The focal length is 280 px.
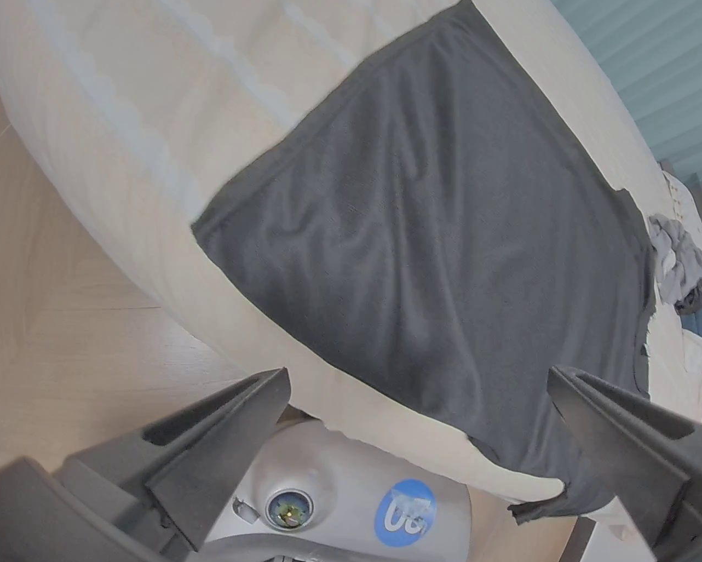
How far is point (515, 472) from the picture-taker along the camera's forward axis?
203 mm

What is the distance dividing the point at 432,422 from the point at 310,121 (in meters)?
0.205

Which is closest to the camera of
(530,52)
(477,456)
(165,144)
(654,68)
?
(165,144)

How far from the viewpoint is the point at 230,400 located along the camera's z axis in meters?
0.079

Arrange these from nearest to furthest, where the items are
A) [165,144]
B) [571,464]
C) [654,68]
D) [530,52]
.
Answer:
[165,144] → [571,464] → [530,52] → [654,68]

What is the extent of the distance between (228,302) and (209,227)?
38 mm

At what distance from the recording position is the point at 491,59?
24.8 centimetres

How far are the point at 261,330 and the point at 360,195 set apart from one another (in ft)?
0.303

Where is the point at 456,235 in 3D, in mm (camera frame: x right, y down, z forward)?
(74, -31, 189)

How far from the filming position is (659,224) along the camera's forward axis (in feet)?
1.431

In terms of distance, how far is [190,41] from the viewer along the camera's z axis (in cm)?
13.6

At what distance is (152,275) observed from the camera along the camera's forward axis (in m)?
0.139

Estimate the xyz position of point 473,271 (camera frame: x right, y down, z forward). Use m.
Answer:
(0.087, -0.005, 0.192)

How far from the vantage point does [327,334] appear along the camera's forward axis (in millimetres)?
152

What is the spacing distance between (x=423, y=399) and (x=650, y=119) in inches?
75.17

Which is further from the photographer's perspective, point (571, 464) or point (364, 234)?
point (571, 464)

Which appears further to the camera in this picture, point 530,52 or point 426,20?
point 530,52

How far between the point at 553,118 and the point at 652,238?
1.529ft

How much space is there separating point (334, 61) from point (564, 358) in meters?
0.330

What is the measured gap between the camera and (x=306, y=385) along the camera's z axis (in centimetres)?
16.0

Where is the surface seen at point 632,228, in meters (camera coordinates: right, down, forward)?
(0.497, -0.077, 0.346)

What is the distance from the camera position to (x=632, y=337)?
0.300 m

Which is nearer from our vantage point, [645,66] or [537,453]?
[537,453]
